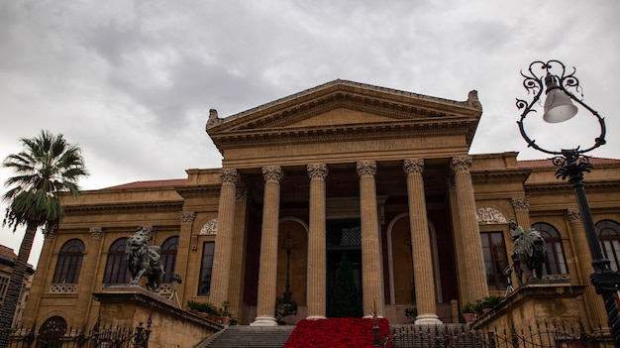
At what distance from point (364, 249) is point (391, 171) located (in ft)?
17.4

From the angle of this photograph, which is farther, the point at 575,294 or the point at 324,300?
the point at 324,300

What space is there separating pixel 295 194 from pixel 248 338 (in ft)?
37.6

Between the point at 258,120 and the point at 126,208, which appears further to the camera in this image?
the point at 126,208

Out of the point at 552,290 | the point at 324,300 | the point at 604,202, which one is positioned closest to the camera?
the point at 552,290

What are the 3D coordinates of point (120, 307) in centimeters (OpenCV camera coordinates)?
(-500, 353, 1254)

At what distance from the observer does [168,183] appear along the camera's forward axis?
118ft

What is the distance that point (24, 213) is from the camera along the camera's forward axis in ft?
67.7

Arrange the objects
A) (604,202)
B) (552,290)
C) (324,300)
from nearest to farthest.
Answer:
(552,290) < (324,300) < (604,202)

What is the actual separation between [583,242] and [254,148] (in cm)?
1824

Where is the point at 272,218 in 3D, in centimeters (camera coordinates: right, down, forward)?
(-176, 212, 2258)

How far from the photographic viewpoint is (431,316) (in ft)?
64.2

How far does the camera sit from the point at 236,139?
79.6ft

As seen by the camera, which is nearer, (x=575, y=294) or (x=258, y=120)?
(x=575, y=294)

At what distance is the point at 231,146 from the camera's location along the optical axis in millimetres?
24391

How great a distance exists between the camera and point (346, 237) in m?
27.4

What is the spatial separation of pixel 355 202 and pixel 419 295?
27.9 feet

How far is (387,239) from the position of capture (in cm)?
2662

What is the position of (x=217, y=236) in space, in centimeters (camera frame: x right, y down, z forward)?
(-440, 296, 2258)

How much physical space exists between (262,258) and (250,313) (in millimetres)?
5337

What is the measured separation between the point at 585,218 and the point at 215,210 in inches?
909

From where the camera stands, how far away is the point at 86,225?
101ft

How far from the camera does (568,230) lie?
1027 inches
